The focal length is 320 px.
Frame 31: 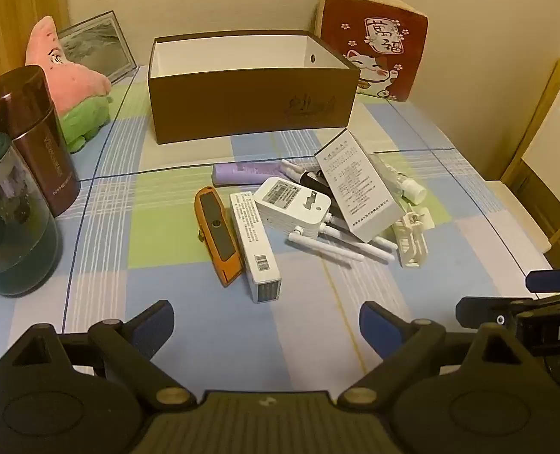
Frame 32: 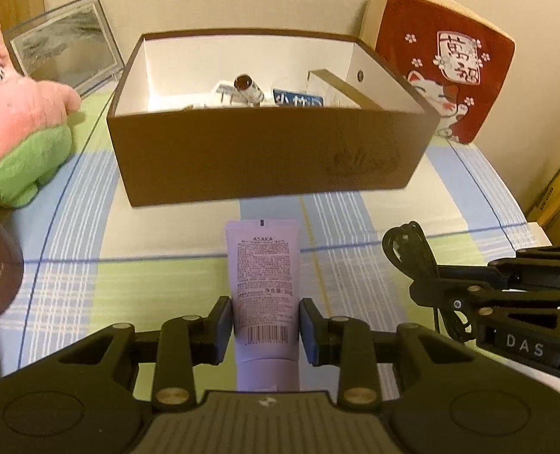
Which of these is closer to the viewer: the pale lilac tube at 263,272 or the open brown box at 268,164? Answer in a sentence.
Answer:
The pale lilac tube is in front.
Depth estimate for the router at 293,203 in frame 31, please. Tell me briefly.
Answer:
Estimated at 0.372 m.
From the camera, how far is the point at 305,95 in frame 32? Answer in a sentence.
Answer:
That's 0.414 m.
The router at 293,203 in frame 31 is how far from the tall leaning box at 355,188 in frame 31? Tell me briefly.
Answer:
0.074 m
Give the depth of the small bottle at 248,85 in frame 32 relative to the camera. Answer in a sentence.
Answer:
I'd say 0.378 m.
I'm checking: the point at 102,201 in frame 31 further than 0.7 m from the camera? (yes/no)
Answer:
no
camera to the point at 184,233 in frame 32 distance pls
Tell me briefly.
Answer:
Depth: 0.314 m.
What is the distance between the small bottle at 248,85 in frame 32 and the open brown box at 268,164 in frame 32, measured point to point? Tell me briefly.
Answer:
About 0.135 m, straight-line.
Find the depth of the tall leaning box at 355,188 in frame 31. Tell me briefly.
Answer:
Maybe 0.354 m.
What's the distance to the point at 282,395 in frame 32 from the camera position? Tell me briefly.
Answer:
0.062 m or so.
